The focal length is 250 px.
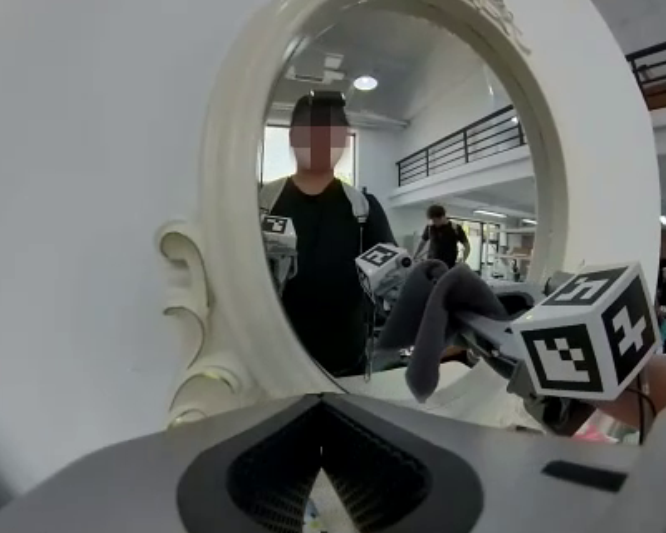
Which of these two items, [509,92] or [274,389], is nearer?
[274,389]

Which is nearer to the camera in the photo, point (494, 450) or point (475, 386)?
point (494, 450)

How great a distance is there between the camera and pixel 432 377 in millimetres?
243

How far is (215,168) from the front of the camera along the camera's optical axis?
0.183m

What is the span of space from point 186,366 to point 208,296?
7.3 centimetres

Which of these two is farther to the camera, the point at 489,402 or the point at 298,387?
the point at 489,402

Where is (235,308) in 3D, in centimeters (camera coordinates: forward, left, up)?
(19.8, 8.2, -3.4)

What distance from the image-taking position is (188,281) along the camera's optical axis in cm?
19.7

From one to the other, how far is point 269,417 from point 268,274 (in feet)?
0.451

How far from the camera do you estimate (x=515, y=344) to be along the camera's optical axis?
0.593ft

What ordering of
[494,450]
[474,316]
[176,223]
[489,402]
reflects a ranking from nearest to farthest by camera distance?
1. [494,450]
2. [176,223]
3. [474,316]
4. [489,402]

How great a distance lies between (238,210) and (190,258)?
57mm

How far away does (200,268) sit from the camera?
0.190 m

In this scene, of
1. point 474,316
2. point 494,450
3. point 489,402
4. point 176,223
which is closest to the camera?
point 494,450

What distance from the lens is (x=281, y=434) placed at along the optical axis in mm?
75

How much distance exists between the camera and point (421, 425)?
0.248 feet

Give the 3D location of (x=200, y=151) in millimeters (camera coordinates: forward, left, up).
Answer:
(182, 108, 96)

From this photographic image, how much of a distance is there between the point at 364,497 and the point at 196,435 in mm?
66

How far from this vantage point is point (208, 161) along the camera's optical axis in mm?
181

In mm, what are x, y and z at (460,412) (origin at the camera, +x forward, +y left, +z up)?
(306, -185, -206)

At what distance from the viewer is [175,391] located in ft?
0.643

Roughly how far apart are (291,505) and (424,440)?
0.062m

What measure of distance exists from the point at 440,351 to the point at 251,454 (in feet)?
0.782
